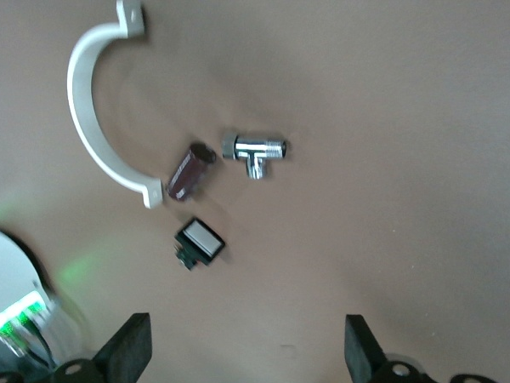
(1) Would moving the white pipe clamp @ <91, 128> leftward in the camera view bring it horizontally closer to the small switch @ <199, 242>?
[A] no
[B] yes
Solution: A
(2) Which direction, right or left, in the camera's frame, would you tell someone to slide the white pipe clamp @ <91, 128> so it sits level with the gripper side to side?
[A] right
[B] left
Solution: A
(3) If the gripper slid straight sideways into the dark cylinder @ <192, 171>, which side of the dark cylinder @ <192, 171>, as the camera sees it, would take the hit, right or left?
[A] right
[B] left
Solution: A
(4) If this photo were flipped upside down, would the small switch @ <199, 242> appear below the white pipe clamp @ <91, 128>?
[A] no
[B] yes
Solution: A
